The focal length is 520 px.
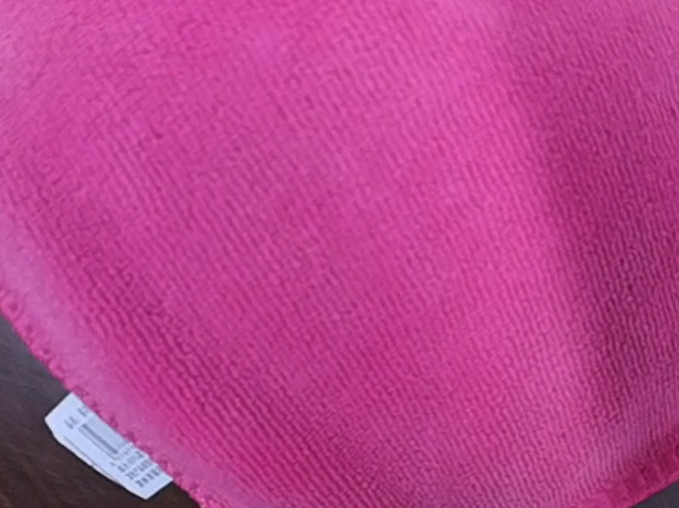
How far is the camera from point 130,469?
0.08 m

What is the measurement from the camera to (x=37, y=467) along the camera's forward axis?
0.275ft

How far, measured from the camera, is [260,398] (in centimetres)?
7.9

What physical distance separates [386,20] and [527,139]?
0.03 meters

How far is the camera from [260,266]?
7.4 cm

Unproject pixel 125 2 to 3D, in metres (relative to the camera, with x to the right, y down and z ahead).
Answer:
(-0.030, -0.036, 0.063)

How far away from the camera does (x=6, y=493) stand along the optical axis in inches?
3.37

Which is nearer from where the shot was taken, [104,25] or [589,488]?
[104,25]

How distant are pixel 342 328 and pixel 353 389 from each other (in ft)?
0.04

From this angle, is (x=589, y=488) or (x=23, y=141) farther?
(x=589, y=488)

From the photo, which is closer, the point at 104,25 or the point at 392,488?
the point at 104,25

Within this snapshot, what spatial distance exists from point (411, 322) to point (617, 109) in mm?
47

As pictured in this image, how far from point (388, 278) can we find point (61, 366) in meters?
0.06

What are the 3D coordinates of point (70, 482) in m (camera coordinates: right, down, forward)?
(-0.053, 0.044, 0.085)

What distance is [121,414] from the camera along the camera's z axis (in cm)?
8.0

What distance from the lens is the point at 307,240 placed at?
73 millimetres

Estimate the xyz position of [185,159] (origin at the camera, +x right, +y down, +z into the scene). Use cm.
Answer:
(-2.2, -1.3, 7.0)

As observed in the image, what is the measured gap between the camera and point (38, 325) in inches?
2.95

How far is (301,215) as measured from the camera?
0.07 m

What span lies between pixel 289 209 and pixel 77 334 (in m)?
0.04

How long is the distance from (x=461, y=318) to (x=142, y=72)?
5.9cm
